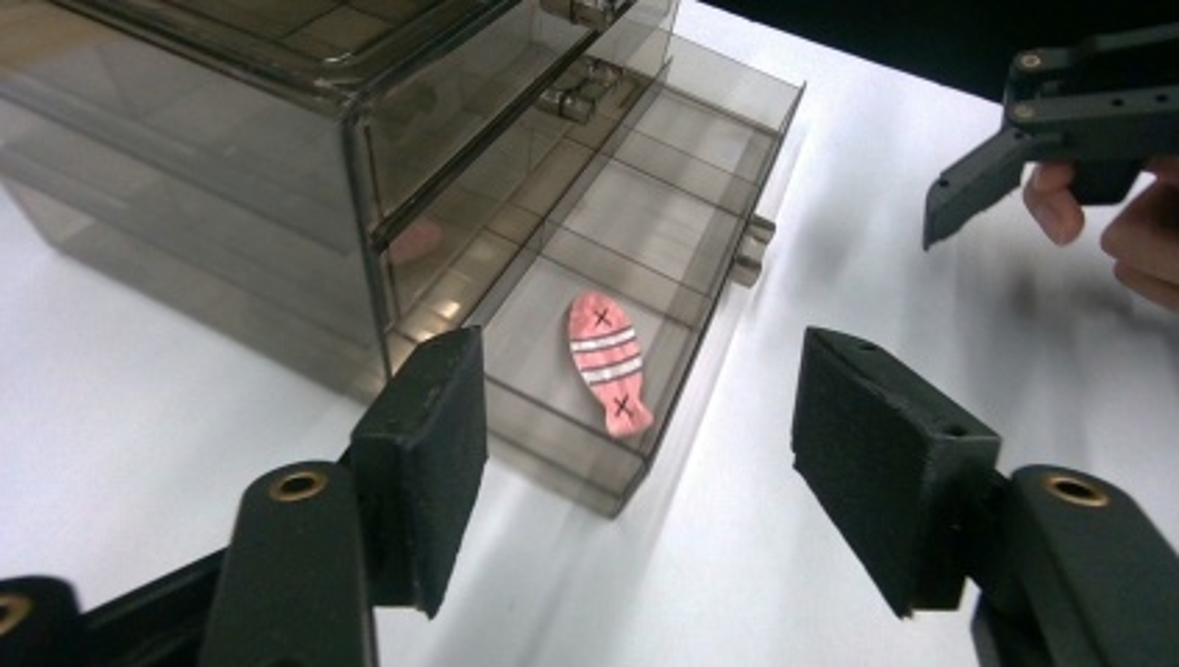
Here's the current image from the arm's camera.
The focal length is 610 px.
> How wide is the flat pink fish from the gripper's point of view? A rough figure will do. Write numbers in words.
Two centimetres.
> Quick one: depth of the flat pink fish? A rough figure will do. Write numbers in words.
Twenty centimetres.
